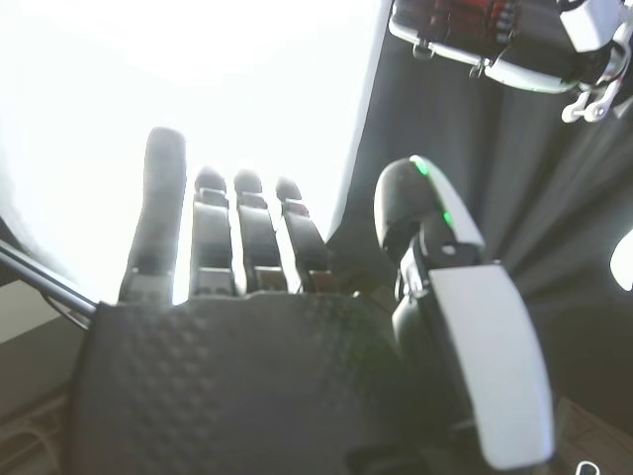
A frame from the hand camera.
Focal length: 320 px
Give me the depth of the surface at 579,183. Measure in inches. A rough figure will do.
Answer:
31
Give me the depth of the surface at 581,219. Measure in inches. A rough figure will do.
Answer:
32
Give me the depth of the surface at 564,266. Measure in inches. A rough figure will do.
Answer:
35
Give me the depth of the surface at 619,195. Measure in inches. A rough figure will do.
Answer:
29
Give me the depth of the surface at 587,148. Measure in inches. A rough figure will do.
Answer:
29
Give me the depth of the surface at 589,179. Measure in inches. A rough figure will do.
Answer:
30
